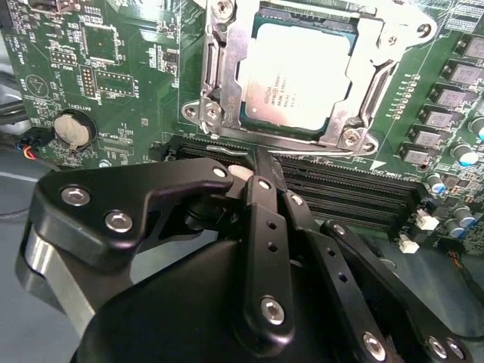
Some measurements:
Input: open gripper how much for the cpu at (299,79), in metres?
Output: I'd put it at 0.047 m.
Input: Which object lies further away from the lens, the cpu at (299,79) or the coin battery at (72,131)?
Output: I'd go with the coin battery.
